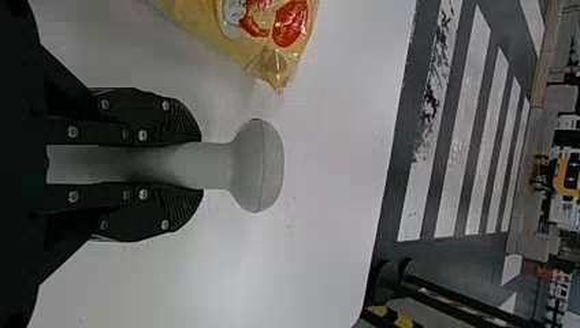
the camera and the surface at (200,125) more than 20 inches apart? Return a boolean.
false
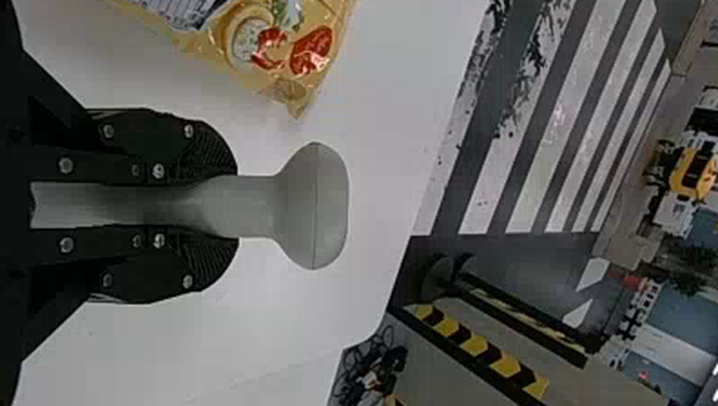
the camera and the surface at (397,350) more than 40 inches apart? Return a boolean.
true
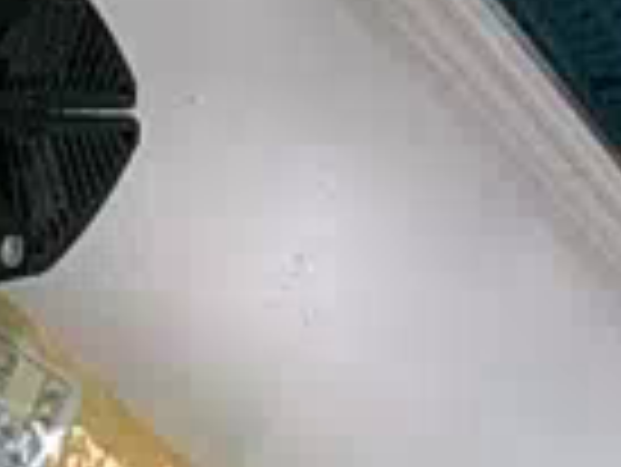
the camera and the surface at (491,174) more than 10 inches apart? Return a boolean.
true
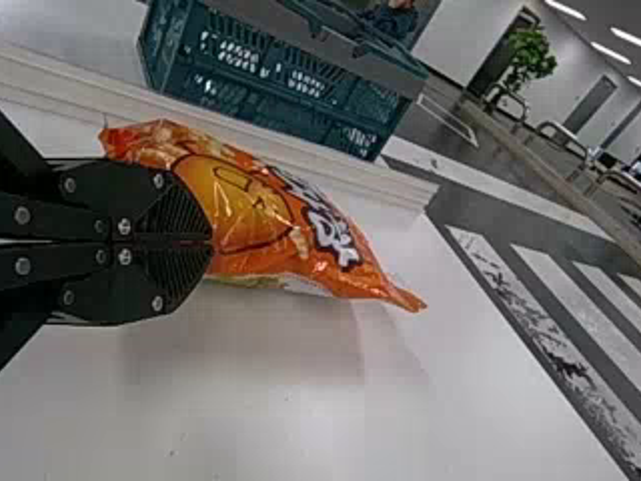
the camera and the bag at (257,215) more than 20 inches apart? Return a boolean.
false
